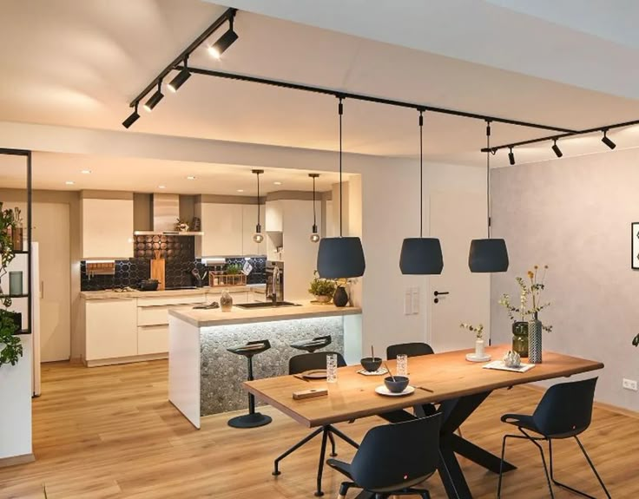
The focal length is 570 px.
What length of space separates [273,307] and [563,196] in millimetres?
3174

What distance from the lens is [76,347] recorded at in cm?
778

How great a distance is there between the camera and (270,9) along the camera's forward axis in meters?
1.84

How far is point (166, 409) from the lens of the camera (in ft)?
18.3

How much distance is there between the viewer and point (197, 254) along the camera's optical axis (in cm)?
862

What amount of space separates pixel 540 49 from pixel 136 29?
5.50 feet

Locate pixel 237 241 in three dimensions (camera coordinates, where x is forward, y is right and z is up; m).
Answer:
(8.77, -1.25, 0.12)

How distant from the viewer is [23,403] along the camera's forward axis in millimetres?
4242

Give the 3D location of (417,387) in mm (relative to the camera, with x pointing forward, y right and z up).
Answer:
(3377, 574, -811)

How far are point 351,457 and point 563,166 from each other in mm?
3678

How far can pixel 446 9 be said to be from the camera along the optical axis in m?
1.97

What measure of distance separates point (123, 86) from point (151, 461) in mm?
2724

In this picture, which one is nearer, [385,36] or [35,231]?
[385,36]

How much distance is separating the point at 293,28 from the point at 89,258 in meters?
6.22

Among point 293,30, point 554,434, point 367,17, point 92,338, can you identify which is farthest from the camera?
point 92,338

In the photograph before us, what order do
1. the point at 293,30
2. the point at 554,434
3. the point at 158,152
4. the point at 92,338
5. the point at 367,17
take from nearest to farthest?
the point at 367,17 < the point at 293,30 < the point at 554,434 < the point at 158,152 < the point at 92,338

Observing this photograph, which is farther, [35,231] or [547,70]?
[35,231]

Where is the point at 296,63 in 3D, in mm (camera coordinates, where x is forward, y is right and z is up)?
(2799, -112, 905)

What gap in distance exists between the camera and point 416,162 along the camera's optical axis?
616 cm

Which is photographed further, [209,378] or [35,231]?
[35,231]

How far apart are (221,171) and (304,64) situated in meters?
3.05

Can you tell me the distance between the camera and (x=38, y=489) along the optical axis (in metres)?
3.78

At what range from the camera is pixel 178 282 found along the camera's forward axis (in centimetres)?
865
